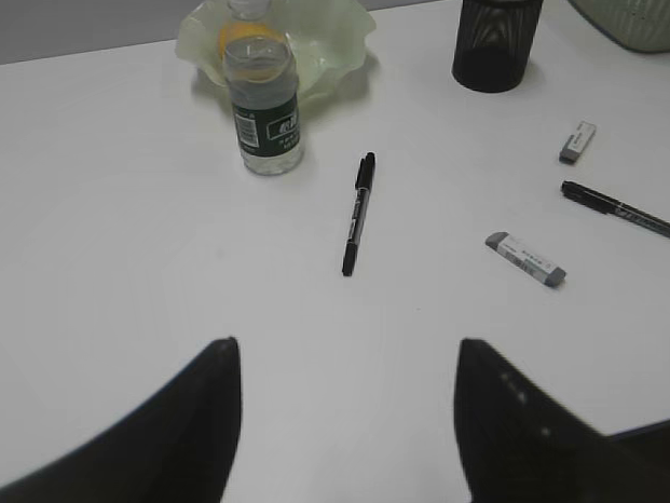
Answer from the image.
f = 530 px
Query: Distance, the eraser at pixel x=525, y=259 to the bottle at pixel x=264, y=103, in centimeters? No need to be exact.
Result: 24
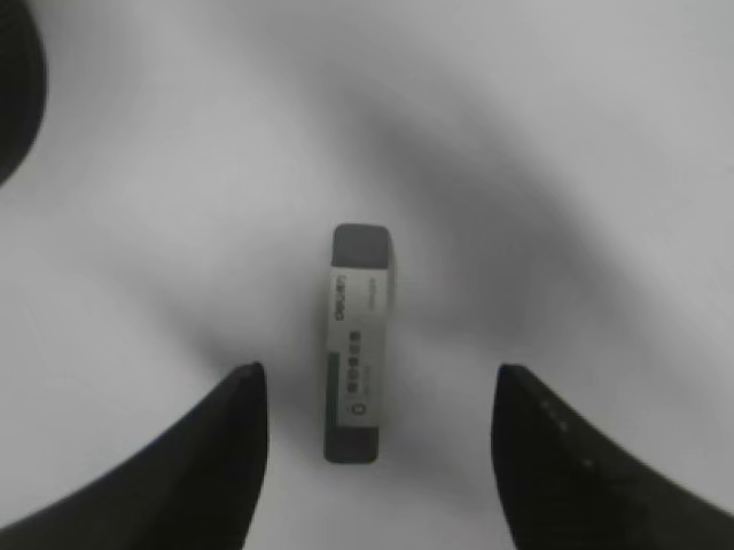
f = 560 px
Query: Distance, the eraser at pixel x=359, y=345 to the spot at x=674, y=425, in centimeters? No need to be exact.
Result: 10
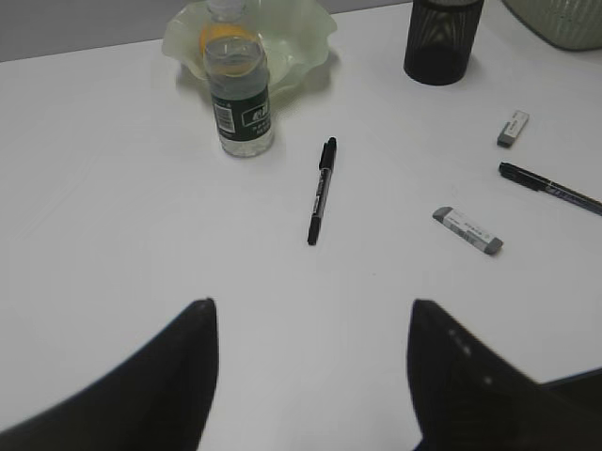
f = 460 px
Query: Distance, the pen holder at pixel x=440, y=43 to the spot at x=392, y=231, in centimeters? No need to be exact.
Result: 25
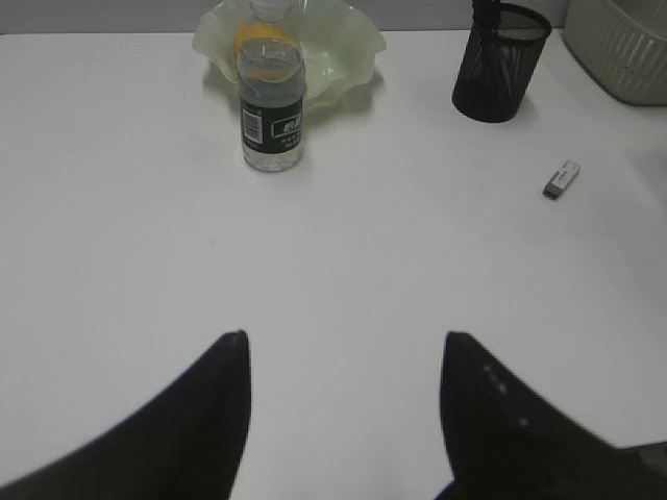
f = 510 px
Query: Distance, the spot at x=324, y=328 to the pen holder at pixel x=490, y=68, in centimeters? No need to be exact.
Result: 34
